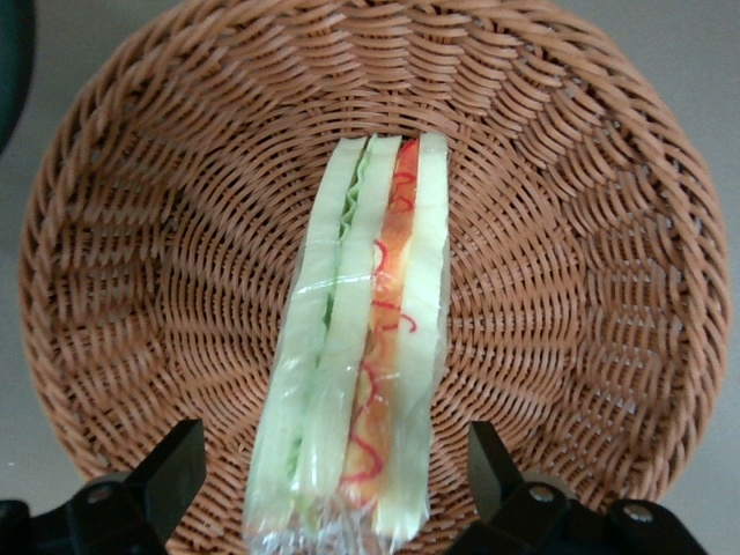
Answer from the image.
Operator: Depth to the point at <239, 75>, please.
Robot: 7 inches
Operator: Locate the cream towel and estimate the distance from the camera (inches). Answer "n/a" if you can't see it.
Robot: n/a
